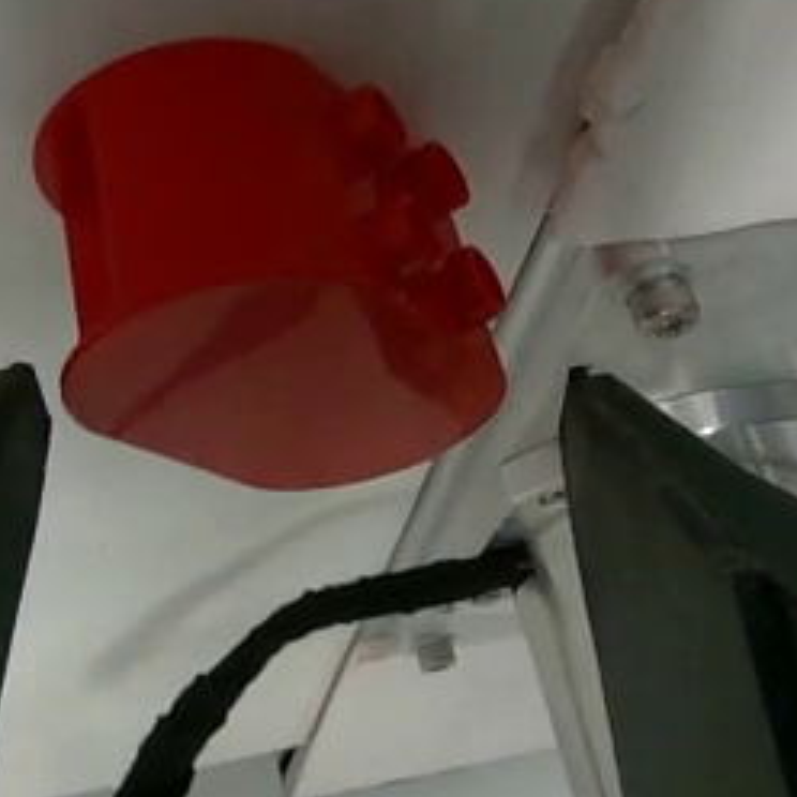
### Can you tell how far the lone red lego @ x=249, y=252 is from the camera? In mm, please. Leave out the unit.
123

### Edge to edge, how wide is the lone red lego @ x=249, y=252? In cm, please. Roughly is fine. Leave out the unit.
4

